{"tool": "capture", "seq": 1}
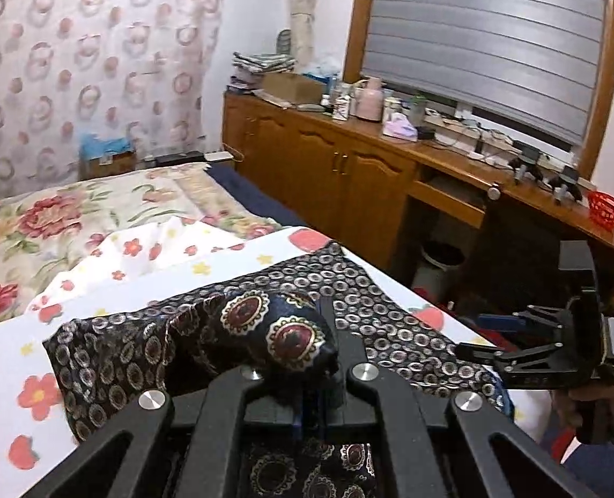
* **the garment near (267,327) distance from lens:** 3.4 inches.
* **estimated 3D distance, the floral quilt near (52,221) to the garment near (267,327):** 46.8 inches.
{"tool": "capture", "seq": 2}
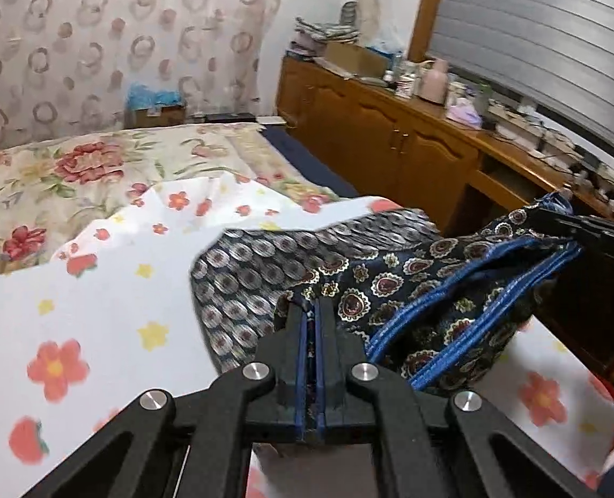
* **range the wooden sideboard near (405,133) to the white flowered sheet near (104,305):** 55.5 inches.
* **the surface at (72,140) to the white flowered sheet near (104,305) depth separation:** 30.1 inches.
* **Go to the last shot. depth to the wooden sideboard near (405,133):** 54.3 inches.
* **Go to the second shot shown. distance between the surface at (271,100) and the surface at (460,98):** 51.1 inches.
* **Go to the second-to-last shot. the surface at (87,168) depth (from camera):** 58.8 inches.
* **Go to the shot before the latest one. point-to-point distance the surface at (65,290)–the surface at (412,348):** 27.5 inches.
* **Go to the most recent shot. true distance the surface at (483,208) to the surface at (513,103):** 22.8 inches.
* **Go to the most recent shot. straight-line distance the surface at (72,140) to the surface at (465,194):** 63.0 inches.
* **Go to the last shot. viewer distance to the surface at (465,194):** 48.5 inches.
